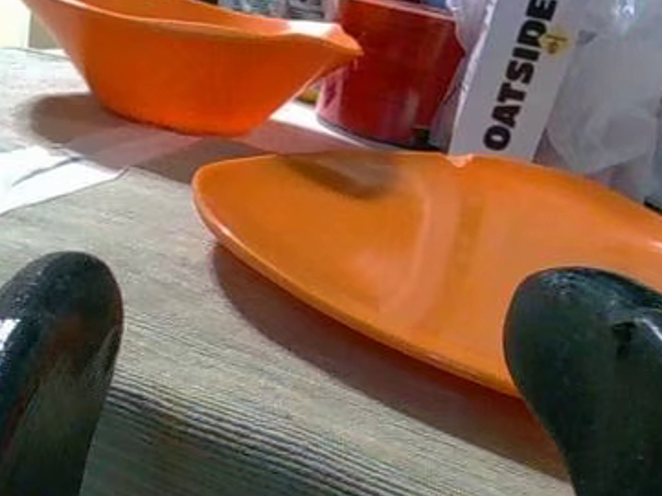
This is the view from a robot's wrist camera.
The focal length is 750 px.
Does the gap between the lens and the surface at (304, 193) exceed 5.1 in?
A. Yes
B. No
A
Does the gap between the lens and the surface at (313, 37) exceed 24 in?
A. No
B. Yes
A
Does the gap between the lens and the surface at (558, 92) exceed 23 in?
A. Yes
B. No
B
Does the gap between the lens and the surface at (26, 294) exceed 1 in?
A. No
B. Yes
B
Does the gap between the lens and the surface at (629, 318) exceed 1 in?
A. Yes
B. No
A
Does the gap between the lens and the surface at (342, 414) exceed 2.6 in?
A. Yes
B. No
A
